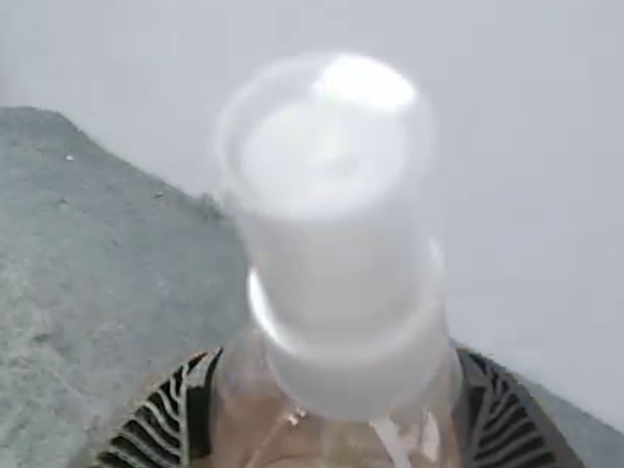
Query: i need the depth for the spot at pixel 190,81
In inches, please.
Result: 25.5
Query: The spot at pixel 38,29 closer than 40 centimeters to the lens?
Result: no
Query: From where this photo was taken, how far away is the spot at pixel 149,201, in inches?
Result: 25.5
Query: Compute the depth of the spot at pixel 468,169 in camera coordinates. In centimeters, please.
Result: 51.7
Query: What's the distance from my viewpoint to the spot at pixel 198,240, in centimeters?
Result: 60.1
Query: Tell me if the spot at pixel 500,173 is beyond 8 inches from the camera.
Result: yes
